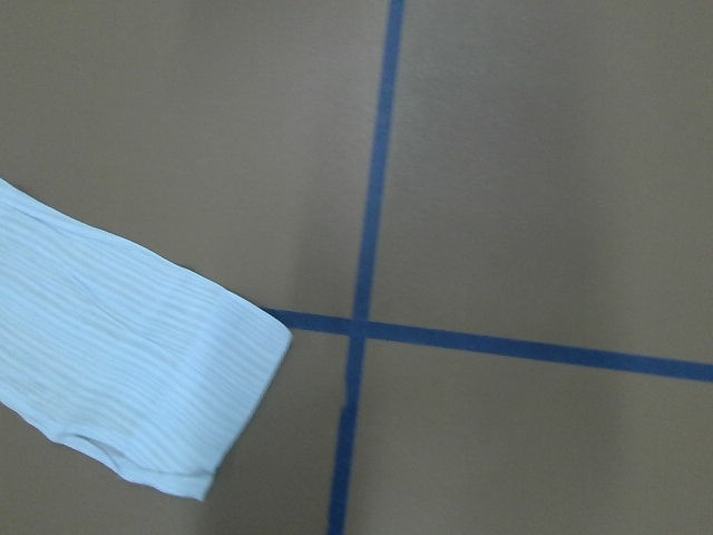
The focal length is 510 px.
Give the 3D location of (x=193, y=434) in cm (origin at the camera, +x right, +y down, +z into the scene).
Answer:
(-9.5, 9.7, 29.6)

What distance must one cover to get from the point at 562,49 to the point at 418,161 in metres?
0.115

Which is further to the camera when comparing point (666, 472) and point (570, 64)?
point (570, 64)

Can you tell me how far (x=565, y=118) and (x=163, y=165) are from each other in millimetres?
252

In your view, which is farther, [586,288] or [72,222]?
[72,222]

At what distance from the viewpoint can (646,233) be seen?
0.298 metres

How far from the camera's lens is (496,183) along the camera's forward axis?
310mm

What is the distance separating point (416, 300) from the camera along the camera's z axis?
303 millimetres

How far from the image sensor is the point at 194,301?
1.016 feet

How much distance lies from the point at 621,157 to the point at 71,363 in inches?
13.83

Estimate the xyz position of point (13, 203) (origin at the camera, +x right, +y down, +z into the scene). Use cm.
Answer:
(-22.2, -4.0, 33.2)

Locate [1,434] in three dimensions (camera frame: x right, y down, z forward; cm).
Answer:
(-21.5, 10.2, 30.9)

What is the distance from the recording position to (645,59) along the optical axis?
1.034ft

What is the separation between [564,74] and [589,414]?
0.667ft

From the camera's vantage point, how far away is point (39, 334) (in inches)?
12.38

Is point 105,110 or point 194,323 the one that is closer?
point 194,323

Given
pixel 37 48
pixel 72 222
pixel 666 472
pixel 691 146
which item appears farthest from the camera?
pixel 37 48

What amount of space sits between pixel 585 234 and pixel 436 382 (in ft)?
0.403

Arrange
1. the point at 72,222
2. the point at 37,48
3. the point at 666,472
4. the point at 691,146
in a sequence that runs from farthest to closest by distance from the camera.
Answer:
the point at 37,48 → the point at 72,222 → the point at 691,146 → the point at 666,472

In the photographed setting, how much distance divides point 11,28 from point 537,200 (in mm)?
372

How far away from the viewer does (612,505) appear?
0.278 metres

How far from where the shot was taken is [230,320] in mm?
306

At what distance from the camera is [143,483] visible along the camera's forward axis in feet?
0.965
